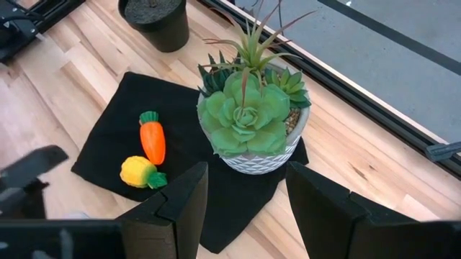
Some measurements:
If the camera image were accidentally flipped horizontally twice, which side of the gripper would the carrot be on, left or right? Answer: Left.
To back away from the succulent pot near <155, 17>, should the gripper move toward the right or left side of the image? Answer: Right.
